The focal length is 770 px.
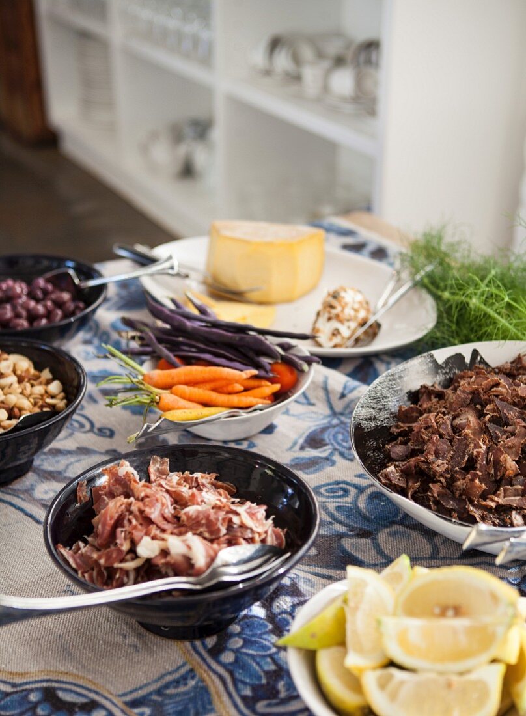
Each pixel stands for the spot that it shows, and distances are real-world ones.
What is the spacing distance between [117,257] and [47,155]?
1.81 metres

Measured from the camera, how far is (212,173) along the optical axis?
11.3ft

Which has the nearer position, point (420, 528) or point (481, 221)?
point (420, 528)

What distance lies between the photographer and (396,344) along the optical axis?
1.19 metres

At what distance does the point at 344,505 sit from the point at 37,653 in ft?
1.22

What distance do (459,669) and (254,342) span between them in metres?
0.59

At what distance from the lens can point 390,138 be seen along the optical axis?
212 centimetres

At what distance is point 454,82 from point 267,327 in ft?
3.99

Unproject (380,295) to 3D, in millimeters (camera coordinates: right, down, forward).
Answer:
(214, -113, 1397)

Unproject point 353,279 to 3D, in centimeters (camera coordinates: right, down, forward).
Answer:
(17, -15, 146)

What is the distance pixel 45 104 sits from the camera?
16.0 ft

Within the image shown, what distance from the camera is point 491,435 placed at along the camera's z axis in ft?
2.74

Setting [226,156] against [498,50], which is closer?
[498,50]

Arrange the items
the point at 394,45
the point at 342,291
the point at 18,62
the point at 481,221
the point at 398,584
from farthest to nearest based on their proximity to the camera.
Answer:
the point at 18,62
the point at 481,221
the point at 394,45
the point at 342,291
the point at 398,584

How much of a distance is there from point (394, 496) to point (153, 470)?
0.25 meters

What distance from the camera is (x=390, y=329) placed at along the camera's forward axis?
1281mm

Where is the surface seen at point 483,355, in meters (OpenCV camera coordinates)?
(0.30, 0.00, 1.04)

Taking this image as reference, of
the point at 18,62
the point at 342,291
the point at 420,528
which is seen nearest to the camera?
the point at 420,528

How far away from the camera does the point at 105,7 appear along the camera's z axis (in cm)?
383

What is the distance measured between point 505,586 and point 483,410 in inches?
13.5

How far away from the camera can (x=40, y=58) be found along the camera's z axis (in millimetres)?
4754

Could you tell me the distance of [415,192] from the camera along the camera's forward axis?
2.23m

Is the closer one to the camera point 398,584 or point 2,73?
point 398,584
